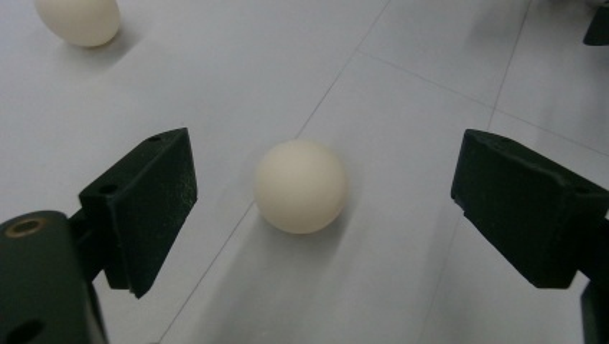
Give me the depth of point (x=105, y=116). Report lengths in cm. -> 16.9 cm
Point (x=105, y=116) to point (x=257, y=48), how far in cm? -> 9.8 cm
Determine whether point (x=82, y=39) or point (x=321, y=275) is closer to the camera. -> point (x=321, y=275)
Work out how far point (x=257, y=48) is from the camera's viewpoint. Report lengths in cm. -> 20.0 cm
Is point (x=588, y=248) nearer the camera than point (x=236, y=49) is? -> yep
depth of point (x=197, y=75)
Report lengths in cm. -> 18.6 cm
So how far is point (x=82, y=39) from point (x=197, y=75) in cm? -> 6.6 cm
